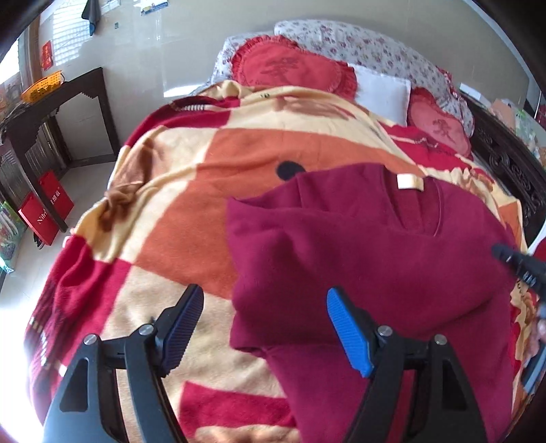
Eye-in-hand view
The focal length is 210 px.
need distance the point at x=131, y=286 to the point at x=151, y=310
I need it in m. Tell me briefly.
The Euclidean distance from the point at x=131, y=286 to the point at x=151, y=310 measures 0.030 metres.
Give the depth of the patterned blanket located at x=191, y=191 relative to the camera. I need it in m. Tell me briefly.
The z-distance from the camera to the patterned blanket located at x=191, y=191 is 0.228 metres.
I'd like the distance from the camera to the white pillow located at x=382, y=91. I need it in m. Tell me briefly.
Measured from the camera, the white pillow located at x=382, y=91 is 0.542 metres away.
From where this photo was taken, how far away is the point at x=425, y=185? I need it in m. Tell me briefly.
The camera is separated from the point at x=425, y=185 by 0.226 metres.
